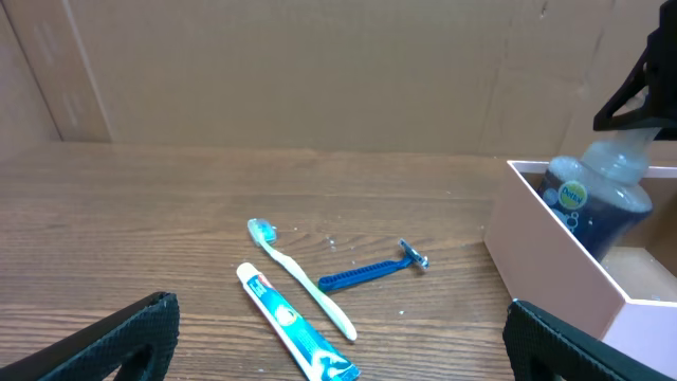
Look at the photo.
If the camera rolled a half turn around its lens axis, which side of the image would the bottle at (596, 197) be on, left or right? left
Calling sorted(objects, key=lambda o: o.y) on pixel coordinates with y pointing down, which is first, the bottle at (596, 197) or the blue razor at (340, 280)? the bottle
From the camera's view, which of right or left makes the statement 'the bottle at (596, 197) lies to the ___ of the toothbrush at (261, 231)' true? right
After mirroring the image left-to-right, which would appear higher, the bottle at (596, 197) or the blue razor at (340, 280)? the bottle
